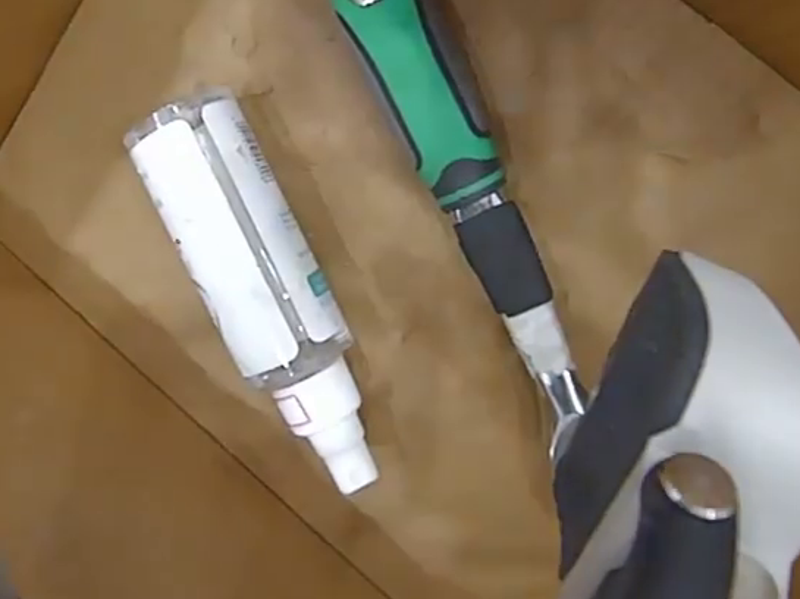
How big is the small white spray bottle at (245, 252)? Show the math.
Real size ~ 14.0 cm
Endpoints: (171, 103), (362, 487)
Apparent size = sqrt((362 - 171)**2 + (487 - 103)**2) = 429 px
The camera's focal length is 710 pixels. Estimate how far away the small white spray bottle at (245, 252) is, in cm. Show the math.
Distance = focal length * real size / apparent size = 710 * 14.0 / 429 = 23.2 cm
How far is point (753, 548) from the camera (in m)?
0.07
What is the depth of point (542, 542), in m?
0.25
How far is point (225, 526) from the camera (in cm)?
25.4
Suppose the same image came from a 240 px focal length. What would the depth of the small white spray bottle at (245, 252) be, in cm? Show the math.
Distance = focal length * real size / apparent size = 240 * 14.0 / 429 = 7.8 cm
